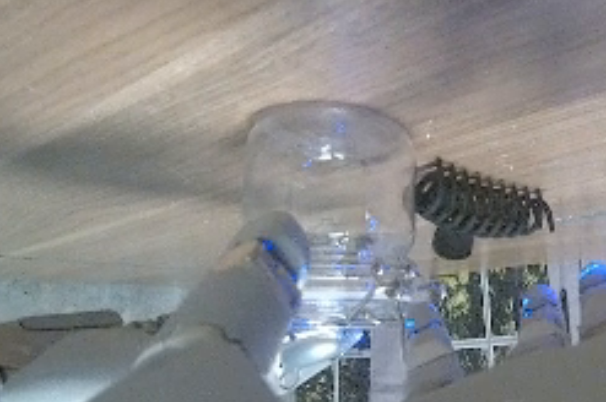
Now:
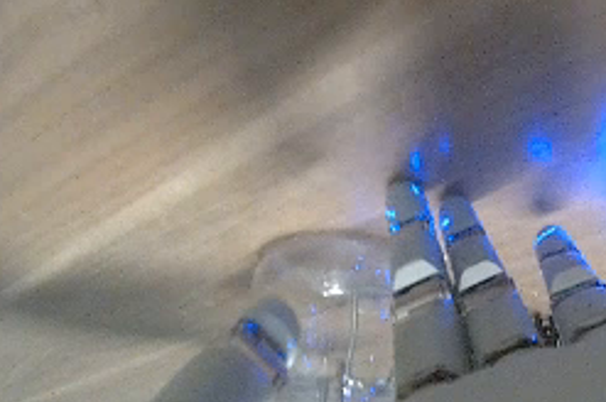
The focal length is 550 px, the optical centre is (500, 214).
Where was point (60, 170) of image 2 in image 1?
[66, 51]
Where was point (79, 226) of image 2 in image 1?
[84, 100]
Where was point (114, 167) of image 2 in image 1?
[118, 51]
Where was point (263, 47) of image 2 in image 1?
out of view
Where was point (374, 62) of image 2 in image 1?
out of view
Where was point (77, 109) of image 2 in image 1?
[83, 0]
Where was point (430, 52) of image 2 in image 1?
out of view
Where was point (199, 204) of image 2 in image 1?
[199, 84]
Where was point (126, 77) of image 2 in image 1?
out of view
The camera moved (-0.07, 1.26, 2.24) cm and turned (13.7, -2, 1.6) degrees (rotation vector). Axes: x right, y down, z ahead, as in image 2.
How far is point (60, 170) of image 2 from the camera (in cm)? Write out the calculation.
In image 1: (66, 51)
Lens distortion: small, but non-square pixels can throw off triangulation
Depth by eye ≈ 17.7 cm
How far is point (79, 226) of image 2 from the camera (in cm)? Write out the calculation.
In image 1: (84, 100)
Lens distortion: small, but non-square pixels can throw off triangulation
Depth by eye ≈ 21.3 cm
